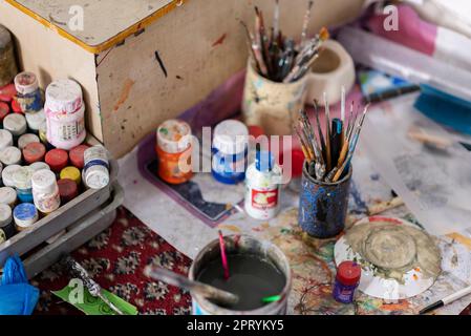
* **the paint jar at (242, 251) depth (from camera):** 1.61 metres
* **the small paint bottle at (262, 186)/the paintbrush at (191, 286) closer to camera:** the paintbrush
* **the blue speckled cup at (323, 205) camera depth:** 1.73 metres
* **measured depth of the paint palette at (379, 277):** 1.72 metres
